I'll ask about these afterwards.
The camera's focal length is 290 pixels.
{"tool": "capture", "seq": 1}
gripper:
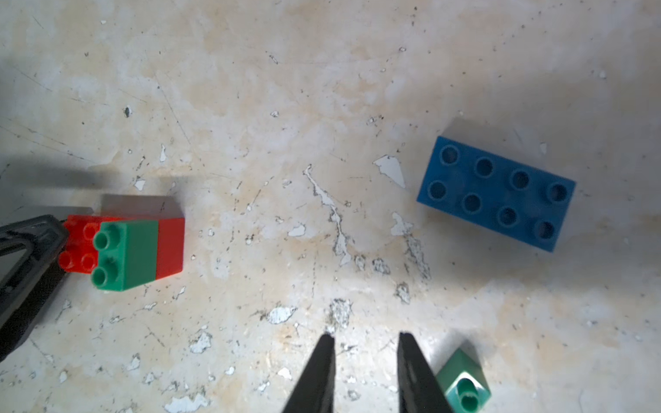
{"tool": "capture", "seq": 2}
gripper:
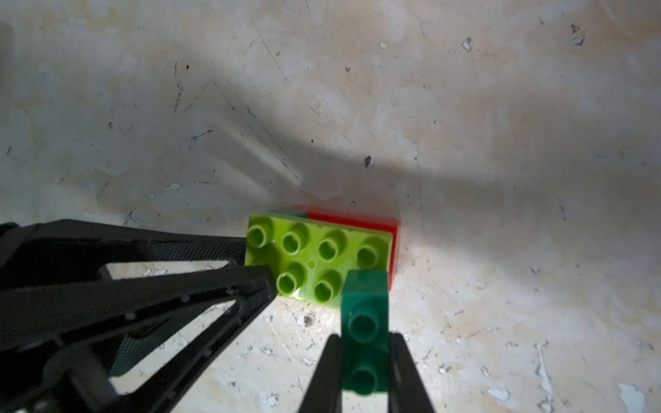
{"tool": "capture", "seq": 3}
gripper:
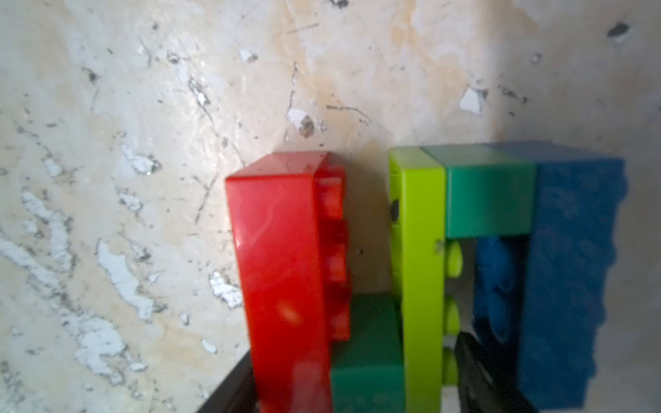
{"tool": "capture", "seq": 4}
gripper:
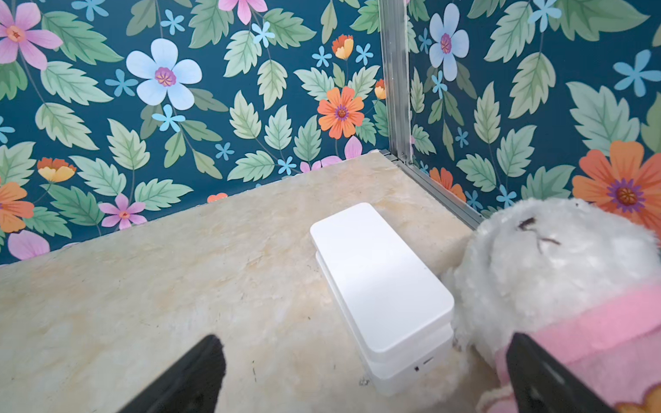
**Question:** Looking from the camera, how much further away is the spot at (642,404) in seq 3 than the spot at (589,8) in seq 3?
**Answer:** 3.9cm

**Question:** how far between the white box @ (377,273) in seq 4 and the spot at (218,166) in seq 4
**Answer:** 35.7cm

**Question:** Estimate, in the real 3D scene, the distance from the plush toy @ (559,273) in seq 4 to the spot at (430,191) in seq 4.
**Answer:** 29.4cm

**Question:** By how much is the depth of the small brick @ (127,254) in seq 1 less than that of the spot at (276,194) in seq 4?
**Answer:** 32.2cm

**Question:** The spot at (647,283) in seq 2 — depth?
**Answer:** 13.3cm

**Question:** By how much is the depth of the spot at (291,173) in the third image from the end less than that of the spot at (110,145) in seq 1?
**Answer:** 2.7cm

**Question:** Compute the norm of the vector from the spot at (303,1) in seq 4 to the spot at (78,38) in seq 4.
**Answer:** 29.1cm

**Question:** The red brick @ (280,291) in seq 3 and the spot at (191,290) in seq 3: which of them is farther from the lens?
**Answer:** The spot at (191,290) in seq 3

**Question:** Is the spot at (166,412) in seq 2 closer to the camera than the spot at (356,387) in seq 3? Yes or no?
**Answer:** No

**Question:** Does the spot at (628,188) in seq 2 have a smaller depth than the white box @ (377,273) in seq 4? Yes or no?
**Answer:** Yes

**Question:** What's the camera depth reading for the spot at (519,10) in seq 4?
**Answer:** 26.4cm

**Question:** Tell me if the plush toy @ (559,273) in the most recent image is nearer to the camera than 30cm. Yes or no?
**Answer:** Yes

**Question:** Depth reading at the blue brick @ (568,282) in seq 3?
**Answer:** 6.2cm

